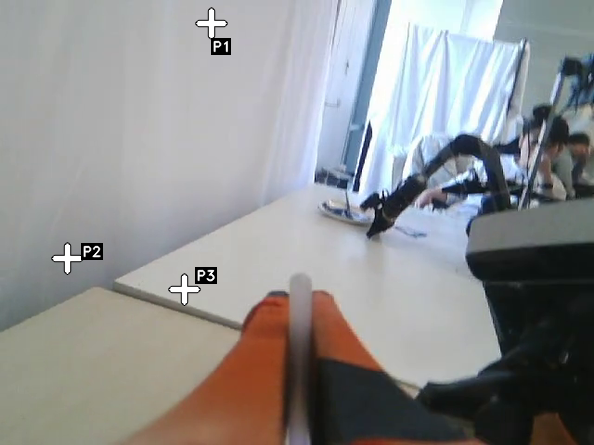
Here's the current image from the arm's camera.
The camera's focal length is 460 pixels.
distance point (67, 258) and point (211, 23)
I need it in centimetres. 66.7
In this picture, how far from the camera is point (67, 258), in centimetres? 90.4
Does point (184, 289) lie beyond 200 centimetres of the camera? no
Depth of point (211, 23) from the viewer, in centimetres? 117.1
